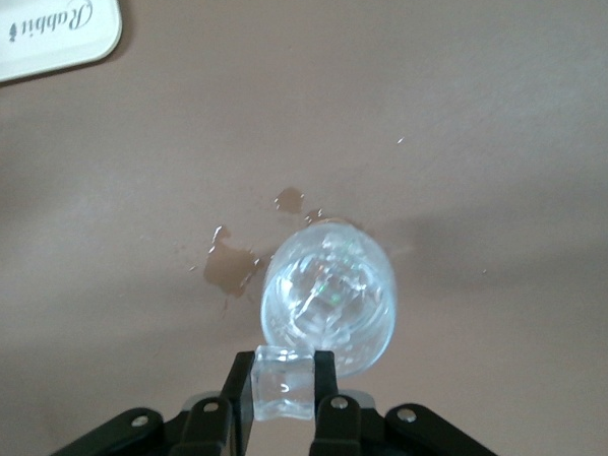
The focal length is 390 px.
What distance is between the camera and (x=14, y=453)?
1.448ft

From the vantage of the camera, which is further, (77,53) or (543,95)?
(77,53)

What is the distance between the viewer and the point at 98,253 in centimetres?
40.8

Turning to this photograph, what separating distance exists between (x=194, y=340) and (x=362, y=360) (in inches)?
10.16

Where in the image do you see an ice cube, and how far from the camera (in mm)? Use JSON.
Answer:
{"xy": [285, 384], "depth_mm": 148}

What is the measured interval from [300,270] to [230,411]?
10.8cm

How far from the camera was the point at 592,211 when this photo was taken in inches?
13.96

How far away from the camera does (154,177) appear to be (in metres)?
0.394

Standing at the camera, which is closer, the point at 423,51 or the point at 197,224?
the point at 423,51

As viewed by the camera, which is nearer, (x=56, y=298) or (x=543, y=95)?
(x=543, y=95)

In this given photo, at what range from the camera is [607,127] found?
34.7 centimetres

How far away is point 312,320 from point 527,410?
12.14 inches

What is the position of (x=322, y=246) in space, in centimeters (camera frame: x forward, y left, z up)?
(24.5, -1.2, -1.1)

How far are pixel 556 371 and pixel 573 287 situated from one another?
8.3 cm

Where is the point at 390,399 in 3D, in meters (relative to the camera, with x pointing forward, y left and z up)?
(0.391, -0.087, -0.173)

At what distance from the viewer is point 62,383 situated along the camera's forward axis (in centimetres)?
42.7

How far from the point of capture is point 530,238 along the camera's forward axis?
36.2cm

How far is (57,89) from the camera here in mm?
395
